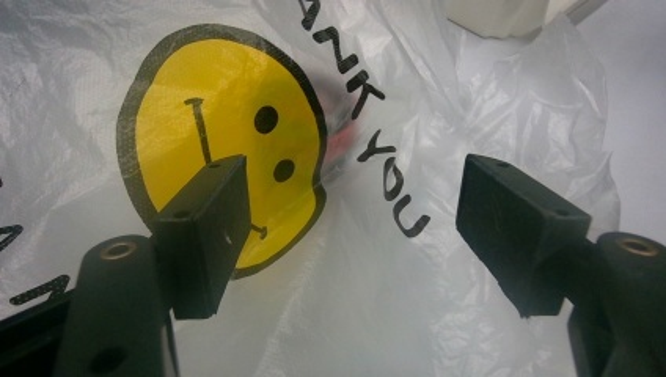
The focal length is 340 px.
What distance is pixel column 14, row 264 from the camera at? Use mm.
The camera is 120 mm from pixel column 14, row 264.

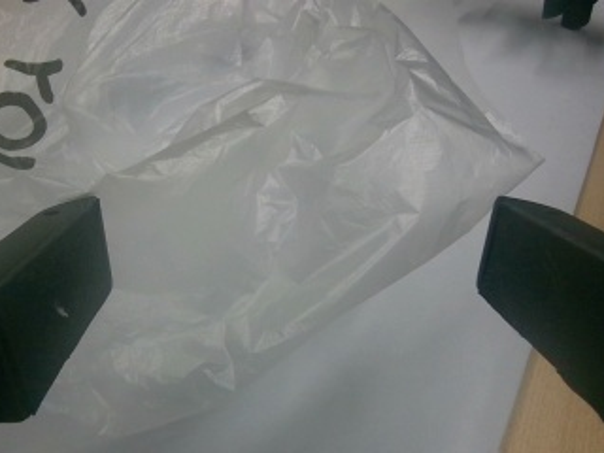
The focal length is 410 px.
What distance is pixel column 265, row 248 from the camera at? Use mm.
The camera is 164 mm from pixel column 265, row 248.

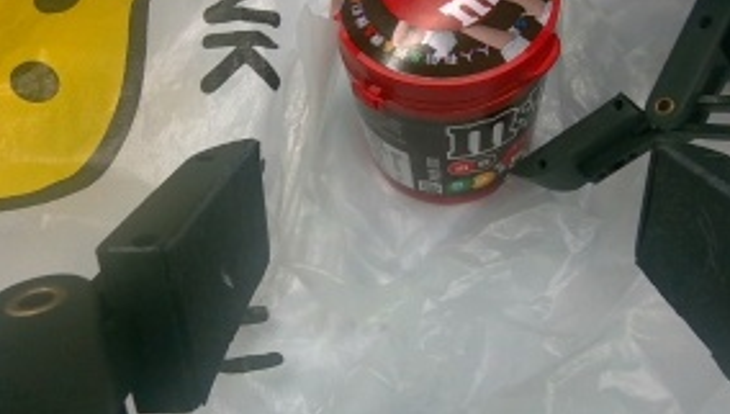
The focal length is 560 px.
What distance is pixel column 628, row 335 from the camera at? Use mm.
The camera is 177 mm from pixel column 628, row 335.

